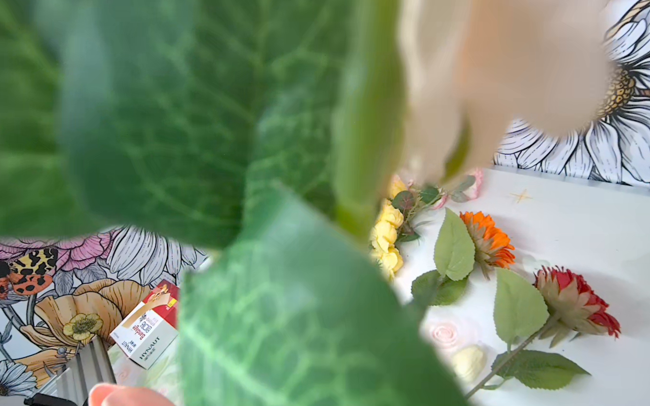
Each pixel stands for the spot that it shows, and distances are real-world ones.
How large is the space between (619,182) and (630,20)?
0.758 ft

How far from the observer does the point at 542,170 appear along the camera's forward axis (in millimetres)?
569

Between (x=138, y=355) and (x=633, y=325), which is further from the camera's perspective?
(x=138, y=355)

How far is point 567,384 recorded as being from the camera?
31.6cm

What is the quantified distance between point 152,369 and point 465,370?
0.510m

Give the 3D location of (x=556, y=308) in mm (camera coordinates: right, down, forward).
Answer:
(257, 109, 343)

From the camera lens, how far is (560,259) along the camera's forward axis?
1.359ft

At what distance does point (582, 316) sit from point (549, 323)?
0.130ft

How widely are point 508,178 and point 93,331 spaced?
0.851 meters

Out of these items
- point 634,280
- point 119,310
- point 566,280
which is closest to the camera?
point 566,280

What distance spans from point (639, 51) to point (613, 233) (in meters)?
0.214

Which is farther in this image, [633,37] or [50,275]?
[50,275]

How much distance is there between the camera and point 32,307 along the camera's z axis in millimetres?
596

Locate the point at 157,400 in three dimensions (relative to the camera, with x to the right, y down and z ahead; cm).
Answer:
(-6.9, 7.6, 13.3)

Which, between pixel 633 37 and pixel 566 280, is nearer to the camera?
pixel 566 280

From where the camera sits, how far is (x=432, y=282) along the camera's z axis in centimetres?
44.1

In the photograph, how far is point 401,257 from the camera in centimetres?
51.2

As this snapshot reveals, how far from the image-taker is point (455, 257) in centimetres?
42.4

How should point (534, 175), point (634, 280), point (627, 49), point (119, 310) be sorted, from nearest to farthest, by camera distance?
point (634, 280) < point (627, 49) < point (534, 175) < point (119, 310)

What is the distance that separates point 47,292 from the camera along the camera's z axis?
0.607 m

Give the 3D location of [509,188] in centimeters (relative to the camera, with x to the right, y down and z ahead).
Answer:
(31.3, -2.2, 53.2)

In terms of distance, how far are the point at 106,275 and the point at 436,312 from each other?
64.0 cm

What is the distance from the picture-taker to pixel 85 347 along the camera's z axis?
664 millimetres
